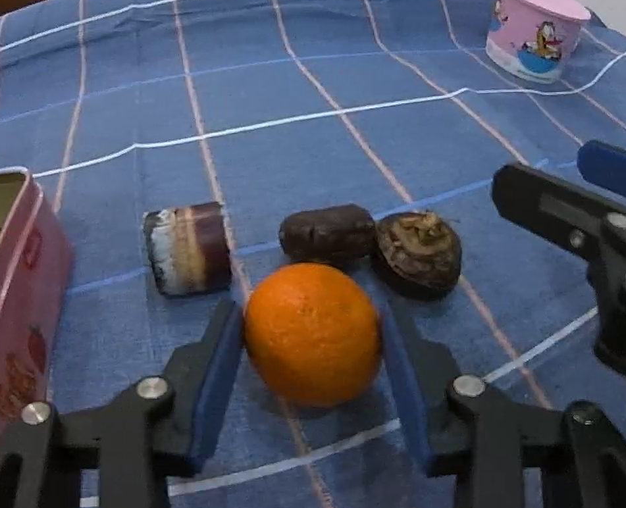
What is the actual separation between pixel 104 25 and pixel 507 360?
0.37m

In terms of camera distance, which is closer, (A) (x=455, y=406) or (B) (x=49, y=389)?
(A) (x=455, y=406)

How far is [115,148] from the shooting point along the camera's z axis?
0.22 meters

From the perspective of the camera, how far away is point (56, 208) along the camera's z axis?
182mm

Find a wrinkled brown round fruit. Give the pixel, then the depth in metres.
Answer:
(417, 253), 0.152 metres

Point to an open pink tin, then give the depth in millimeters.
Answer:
(17, 279), 115 millimeters

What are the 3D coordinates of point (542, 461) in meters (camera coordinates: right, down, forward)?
(0.047, 0.045, 0.066)

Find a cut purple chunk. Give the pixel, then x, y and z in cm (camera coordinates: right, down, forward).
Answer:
(189,248), at (-4.3, -0.1, 13.7)

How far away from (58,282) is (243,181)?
0.344 feet

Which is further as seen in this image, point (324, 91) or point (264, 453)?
point (324, 91)

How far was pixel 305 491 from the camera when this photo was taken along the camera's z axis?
0.11 metres

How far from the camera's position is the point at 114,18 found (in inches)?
10.67

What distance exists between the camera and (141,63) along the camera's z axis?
278 millimetres

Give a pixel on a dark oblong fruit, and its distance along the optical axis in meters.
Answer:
(326, 233), 0.147 meters

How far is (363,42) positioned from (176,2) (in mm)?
174

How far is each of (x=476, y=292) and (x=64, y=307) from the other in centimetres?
17.7

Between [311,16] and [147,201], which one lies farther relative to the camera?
[311,16]

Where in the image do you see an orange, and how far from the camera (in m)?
(312, 335), 0.107 m

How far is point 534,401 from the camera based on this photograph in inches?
5.14

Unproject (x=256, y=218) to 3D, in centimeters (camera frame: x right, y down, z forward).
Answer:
(-2.6, -1.6, 18.6)

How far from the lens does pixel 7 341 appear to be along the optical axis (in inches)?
4.10

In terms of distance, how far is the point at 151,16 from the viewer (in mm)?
280
